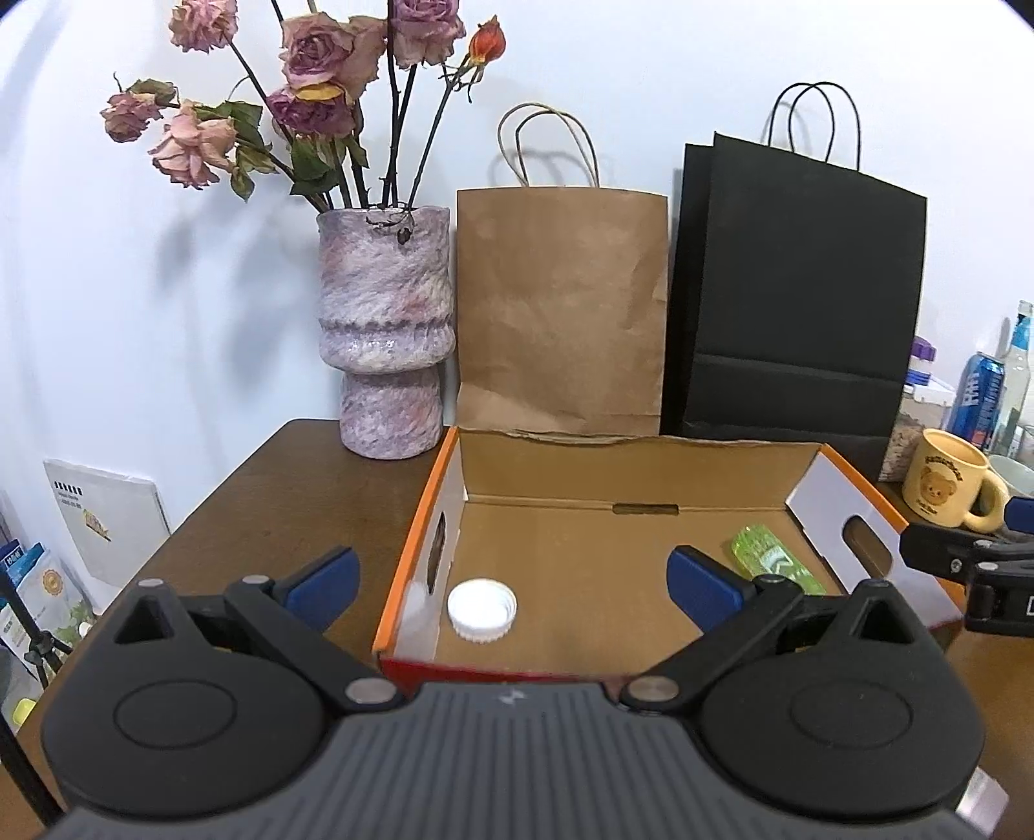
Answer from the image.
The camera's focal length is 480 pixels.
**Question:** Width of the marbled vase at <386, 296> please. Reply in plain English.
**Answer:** The marbled vase at <386, 296>: about 0.12 m.

